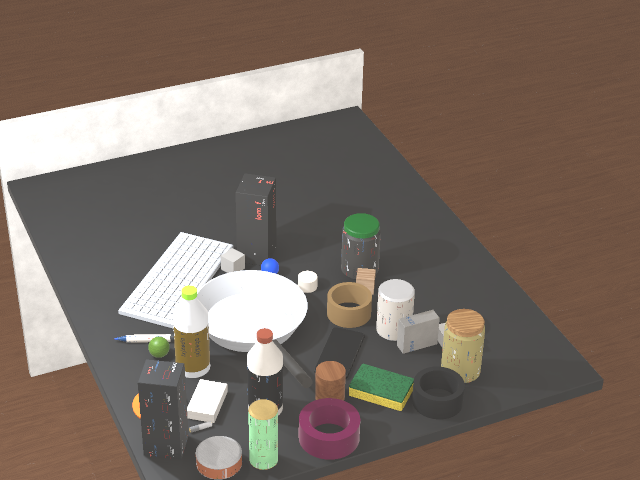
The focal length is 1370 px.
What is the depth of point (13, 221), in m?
3.339
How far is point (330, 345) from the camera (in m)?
2.793
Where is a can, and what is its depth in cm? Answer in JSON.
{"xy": [218, 457], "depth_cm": 249.5}
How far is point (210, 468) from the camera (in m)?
2.479
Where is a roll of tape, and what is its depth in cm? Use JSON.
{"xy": [329, 441], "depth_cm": 251.6}
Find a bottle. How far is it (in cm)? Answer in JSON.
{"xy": [191, 334], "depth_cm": 265.2}
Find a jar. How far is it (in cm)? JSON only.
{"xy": [360, 244], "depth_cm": 291.8}
